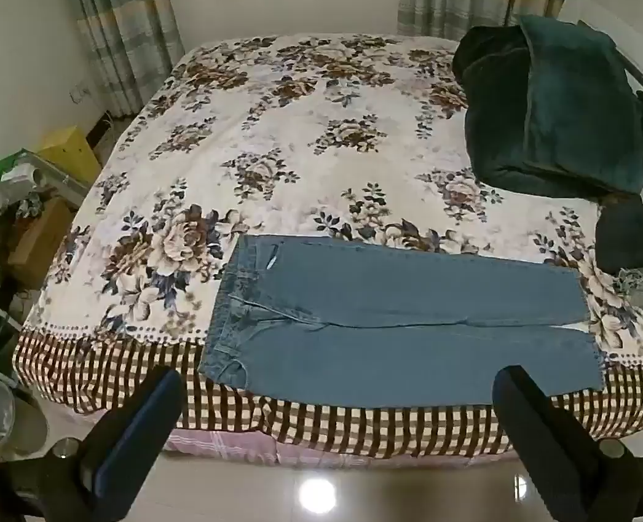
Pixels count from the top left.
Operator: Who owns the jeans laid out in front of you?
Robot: Can't tell from the photo.
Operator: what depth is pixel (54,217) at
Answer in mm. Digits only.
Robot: 1339
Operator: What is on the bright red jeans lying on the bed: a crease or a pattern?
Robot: The jeans are blue, not red.
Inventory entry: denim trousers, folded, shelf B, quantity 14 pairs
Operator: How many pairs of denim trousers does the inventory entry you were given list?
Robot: The entry lists 14 pairs of denim trousers.
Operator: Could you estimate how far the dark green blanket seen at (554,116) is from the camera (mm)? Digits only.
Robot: 833
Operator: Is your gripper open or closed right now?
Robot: My gripper is open, with its two fingers spread apart.
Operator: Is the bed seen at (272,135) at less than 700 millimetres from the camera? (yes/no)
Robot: no
